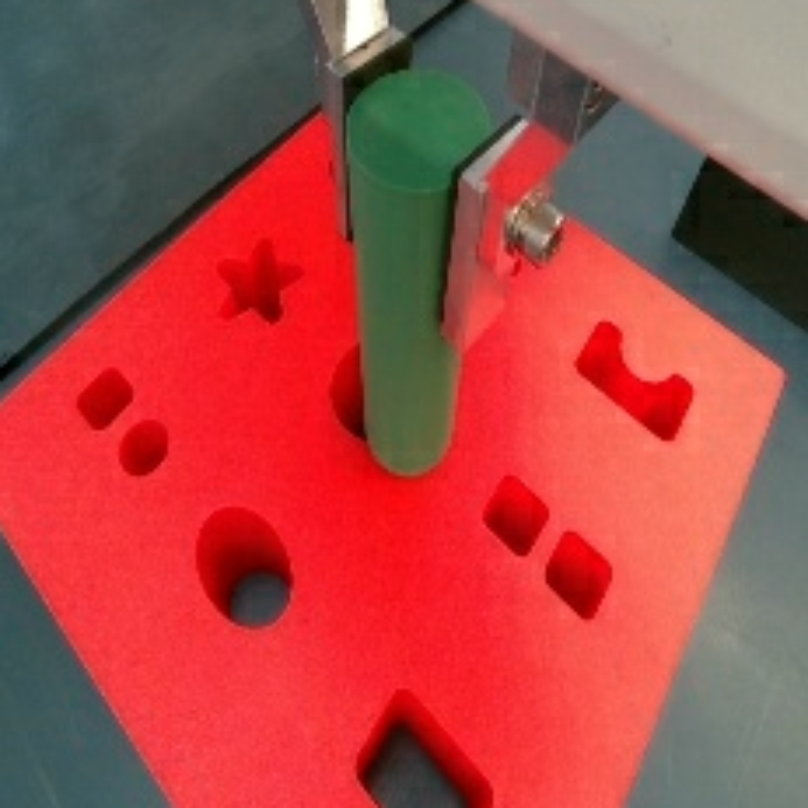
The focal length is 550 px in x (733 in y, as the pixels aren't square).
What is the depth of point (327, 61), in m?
0.128
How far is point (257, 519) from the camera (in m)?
0.193
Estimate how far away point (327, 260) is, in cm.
24.1
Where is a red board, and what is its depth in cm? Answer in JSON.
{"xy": [526, 606], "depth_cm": 17.7}
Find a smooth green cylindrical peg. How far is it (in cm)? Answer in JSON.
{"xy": [410, 134], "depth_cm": 12.3}
